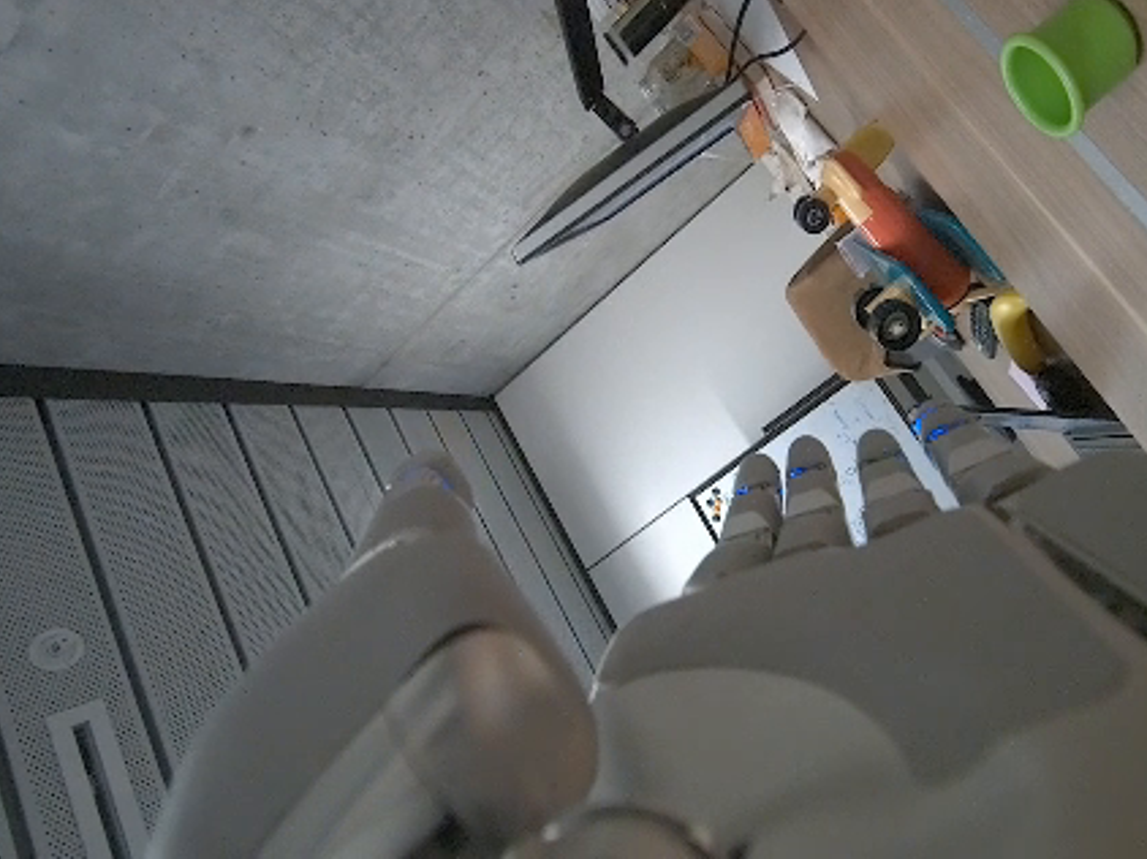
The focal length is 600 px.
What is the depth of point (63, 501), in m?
1.246
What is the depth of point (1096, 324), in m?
0.468
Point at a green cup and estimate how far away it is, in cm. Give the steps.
Position in the image: (1072, 61)
Edge pixels: (1039, 25), (1108, 94)
Apparent size = sqrt((1108 - 1039)**2 + (94 - 25)**2) = 98 px
Physical size ~ 4.1 cm
Distance = focal length * physical size / apparent size = 600 * 4.1 / 98 = 25.1 cm
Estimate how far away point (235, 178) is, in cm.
126.0
